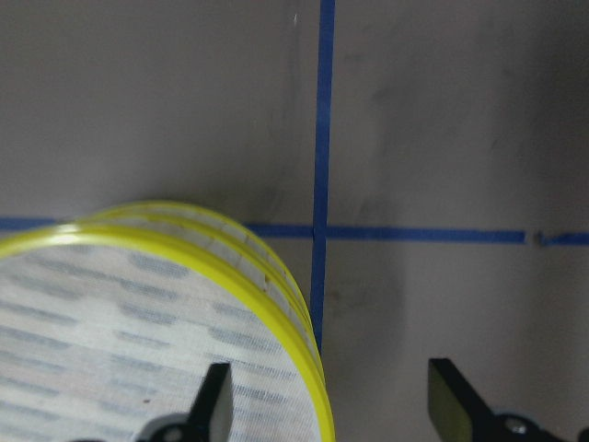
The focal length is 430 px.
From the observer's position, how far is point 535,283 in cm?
32.2

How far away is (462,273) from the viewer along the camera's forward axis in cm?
31.8

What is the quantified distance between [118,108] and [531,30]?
29.4 cm

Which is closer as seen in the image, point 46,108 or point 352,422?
point 46,108

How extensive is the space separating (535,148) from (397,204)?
10.8 centimetres

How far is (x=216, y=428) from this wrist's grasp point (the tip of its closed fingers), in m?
0.052

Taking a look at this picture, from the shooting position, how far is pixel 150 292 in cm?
22.7

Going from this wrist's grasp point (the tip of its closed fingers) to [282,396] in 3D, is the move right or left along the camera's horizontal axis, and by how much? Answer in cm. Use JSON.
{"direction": "left", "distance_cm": 2.1}

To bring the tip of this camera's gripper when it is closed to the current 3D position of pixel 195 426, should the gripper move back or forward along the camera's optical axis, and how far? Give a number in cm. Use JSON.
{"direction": "back", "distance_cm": 5.0}

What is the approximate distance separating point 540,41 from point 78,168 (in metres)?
0.338

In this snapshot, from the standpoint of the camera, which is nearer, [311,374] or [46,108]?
[311,374]

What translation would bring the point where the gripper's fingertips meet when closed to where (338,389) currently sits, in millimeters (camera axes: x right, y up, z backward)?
(18, -71, -167)

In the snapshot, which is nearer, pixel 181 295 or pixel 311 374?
pixel 311 374

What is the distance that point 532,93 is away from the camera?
30.3 cm

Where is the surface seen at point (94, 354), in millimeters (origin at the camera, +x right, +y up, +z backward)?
(-112, -74, -231)

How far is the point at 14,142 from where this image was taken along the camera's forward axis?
295 mm

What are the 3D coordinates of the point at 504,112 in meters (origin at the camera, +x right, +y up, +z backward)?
(0.147, 0.076, -0.304)

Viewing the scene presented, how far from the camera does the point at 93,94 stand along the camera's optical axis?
293 mm

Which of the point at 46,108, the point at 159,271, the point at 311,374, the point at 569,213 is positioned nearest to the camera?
the point at 311,374

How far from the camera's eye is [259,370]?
0.236 metres

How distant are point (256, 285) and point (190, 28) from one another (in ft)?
0.620

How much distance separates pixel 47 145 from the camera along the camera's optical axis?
296 mm

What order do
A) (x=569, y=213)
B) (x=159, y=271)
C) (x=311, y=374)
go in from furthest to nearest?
(x=569, y=213) > (x=159, y=271) > (x=311, y=374)

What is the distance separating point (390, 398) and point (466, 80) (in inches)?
9.57

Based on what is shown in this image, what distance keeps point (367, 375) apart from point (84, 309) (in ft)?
0.679

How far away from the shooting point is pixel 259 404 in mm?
239

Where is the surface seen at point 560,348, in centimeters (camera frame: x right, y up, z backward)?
(20.2, -10.1, -32.9)
